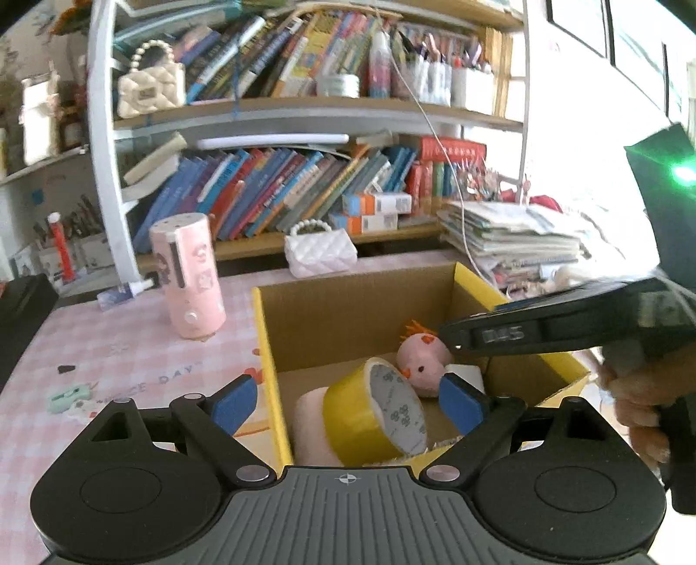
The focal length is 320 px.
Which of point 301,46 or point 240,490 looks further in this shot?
point 301,46

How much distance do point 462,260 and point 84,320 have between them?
773 millimetres

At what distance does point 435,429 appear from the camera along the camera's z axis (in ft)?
0.993

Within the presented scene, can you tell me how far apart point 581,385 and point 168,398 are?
0.417m

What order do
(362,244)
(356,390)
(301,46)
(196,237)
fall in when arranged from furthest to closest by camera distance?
(362,244) → (301,46) → (196,237) → (356,390)

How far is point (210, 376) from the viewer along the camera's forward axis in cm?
36.4

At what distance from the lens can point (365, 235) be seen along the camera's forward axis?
680 millimetres

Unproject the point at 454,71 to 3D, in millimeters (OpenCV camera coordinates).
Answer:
(223, -485, 540)

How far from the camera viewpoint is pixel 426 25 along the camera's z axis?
1.794ft

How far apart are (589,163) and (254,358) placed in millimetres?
1679

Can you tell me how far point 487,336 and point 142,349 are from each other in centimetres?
44.8

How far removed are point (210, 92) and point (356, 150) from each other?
13.14 inches

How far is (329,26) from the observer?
49.1 cm

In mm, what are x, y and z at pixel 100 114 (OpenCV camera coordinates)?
(-426, -319, 363)

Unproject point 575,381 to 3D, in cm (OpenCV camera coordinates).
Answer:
(17.0, 6.2, 19.5)

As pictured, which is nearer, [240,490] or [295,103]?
[240,490]

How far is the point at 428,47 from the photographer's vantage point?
0.496 meters

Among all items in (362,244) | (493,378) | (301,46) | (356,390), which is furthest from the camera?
(362,244)

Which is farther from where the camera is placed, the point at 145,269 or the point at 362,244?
the point at 362,244

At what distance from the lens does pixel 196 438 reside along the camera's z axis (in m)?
0.070

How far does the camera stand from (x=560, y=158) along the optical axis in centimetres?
109.7

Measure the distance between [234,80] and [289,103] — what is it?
0.123 metres

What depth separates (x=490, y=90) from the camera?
576mm
